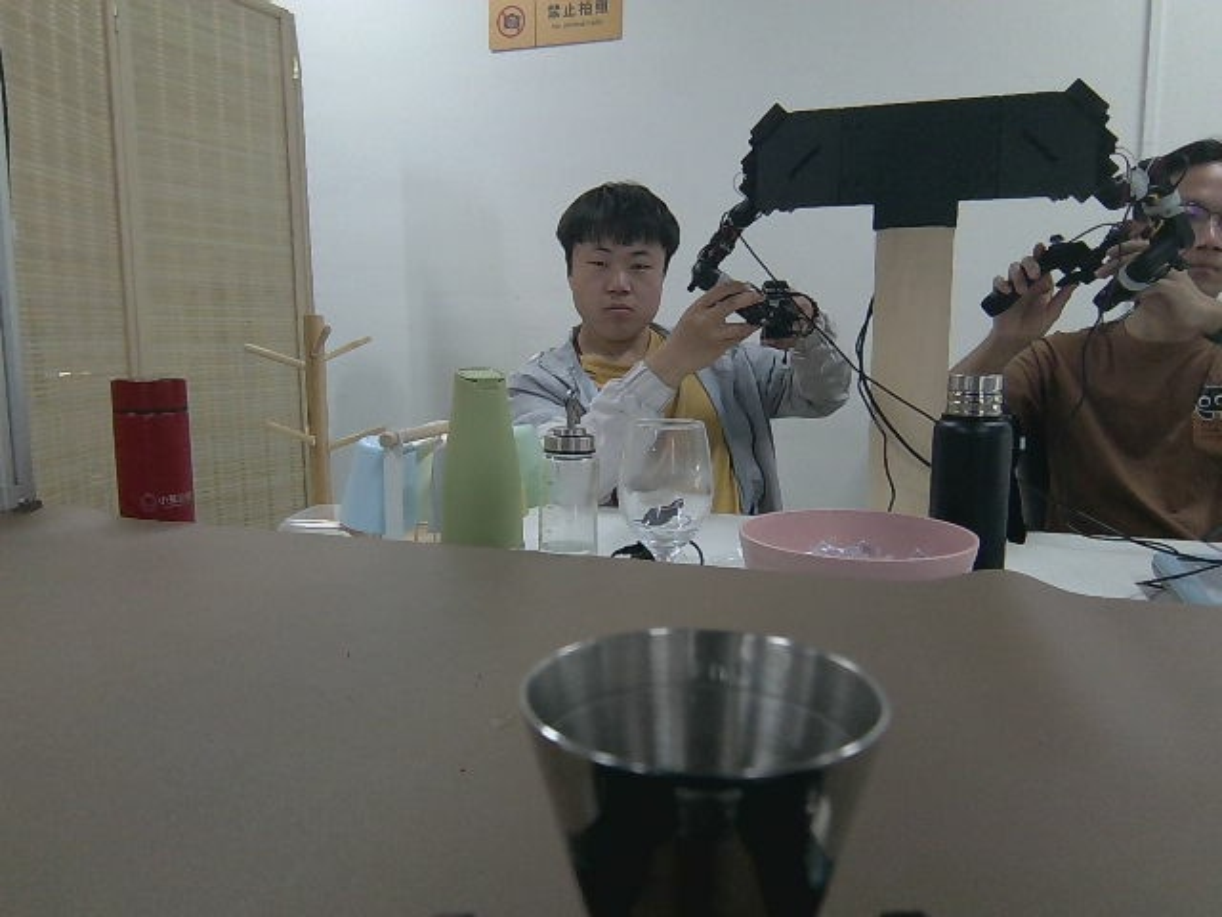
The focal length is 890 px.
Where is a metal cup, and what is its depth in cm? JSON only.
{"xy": [701, 753], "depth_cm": 13.4}
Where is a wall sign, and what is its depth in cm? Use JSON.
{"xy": [516, 33], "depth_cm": 253.3}
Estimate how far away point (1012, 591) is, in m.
0.55
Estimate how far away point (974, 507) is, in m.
0.82
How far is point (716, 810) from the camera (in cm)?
9.4
